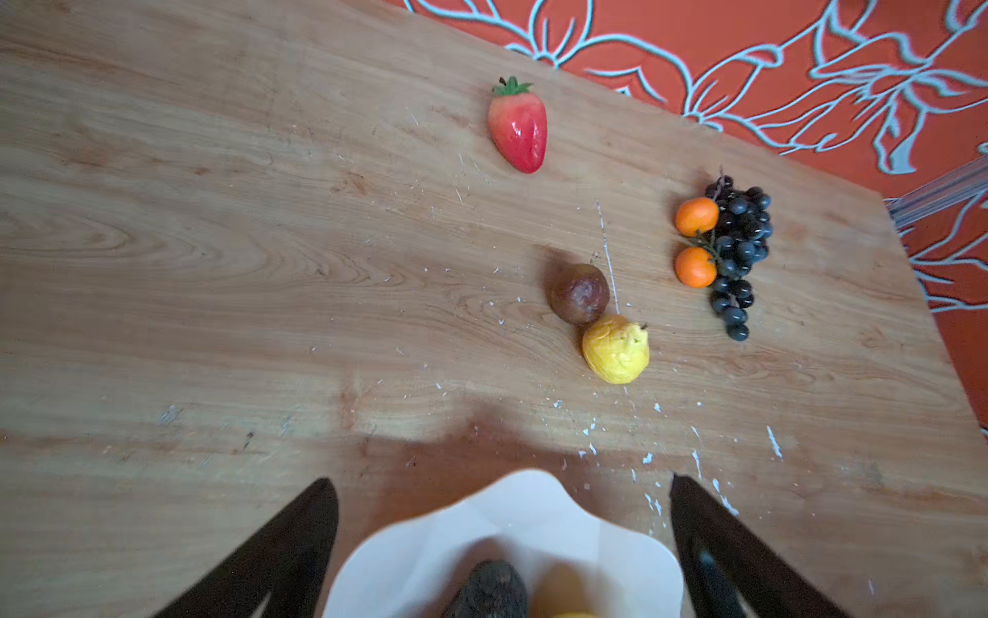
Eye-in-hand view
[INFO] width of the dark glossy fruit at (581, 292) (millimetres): 49
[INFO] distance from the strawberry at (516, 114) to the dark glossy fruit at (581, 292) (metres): 0.179
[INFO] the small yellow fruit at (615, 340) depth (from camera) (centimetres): 28.2
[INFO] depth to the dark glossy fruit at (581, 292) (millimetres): 290
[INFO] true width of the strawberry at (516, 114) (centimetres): 5.9
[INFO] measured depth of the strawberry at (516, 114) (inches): 13.4
